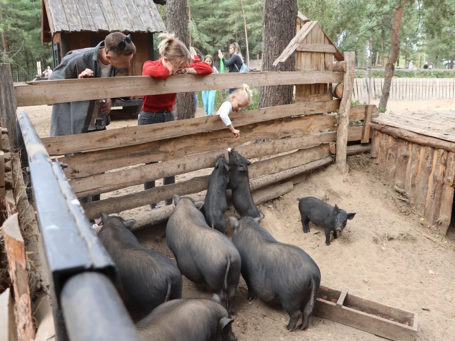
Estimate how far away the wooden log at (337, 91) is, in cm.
625.4
